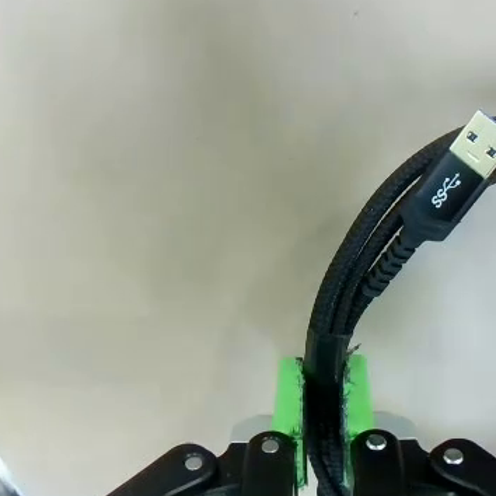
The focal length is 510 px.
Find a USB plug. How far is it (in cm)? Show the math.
Pixel: (454, 181)
Edges: (433, 166), (476, 199)
Size in the image = √((476 − 433)² + (199 − 166)²) = 54 px
Actual size ≈ 1.3 cm
Distance = focal length × actual size ÷ size in the image = 510 × 1.3 ÷ 54 = 12.3 cm
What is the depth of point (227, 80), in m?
0.167
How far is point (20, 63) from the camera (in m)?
0.162
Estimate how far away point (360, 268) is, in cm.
13.2
